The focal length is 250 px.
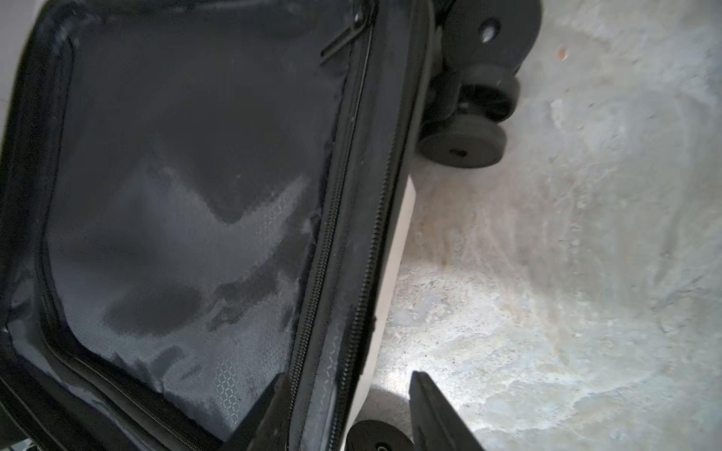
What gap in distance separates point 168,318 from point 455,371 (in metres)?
0.216

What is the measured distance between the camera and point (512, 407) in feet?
0.622

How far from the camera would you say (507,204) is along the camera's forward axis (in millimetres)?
197

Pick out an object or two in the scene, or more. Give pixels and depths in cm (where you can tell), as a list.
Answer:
- zippers (368, 265)
- stone floor (566, 273): 18.3 cm
- wheels (465, 145): 17.0 cm

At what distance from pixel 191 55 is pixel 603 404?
0.354 meters

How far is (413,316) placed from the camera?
215mm

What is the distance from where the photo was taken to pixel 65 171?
21.6 centimetres

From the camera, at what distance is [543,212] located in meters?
0.189

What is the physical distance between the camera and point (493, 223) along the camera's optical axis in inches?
7.86

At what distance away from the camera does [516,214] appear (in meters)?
0.195

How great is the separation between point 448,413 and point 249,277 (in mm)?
120

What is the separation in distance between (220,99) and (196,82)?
0.98 inches

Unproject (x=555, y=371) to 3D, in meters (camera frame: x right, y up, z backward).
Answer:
(0.148, -0.090, -0.182)

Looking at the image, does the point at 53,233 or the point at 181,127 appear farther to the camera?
the point at 53,233

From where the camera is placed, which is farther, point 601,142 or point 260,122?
point 601,142

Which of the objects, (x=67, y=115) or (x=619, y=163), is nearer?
(x=619, y=163)

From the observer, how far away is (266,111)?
144mm

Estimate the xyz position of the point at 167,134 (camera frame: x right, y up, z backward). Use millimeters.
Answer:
(-125, 65, -171)
